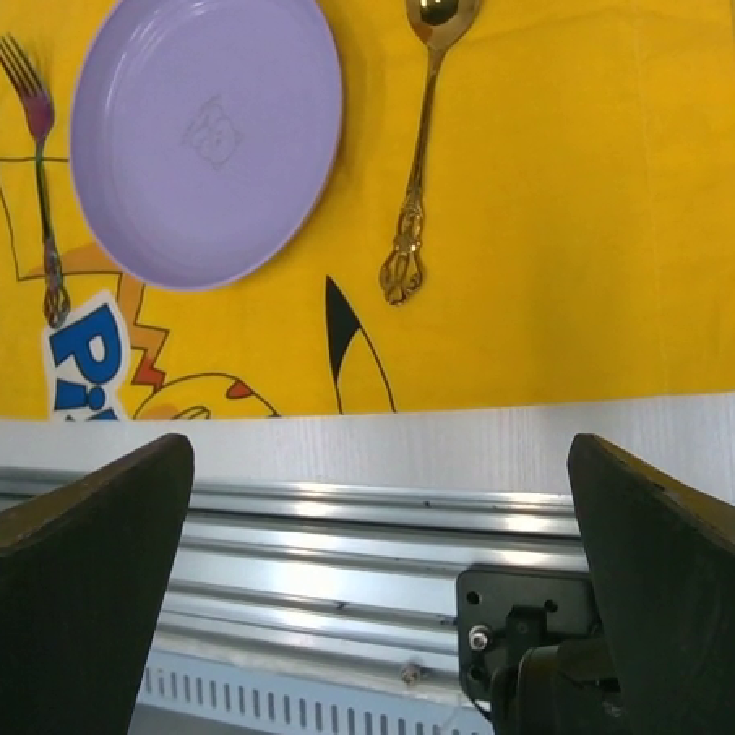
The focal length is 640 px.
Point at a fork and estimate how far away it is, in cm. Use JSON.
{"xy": [25, 78], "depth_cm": 45.6}
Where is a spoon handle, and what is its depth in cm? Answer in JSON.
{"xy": [403, 268], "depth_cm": 34.8}
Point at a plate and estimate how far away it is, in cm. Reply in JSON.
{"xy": [208, 103], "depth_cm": 39.1}
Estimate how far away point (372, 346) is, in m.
0.36
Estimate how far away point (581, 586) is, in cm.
31.5
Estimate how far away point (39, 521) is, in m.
0.09
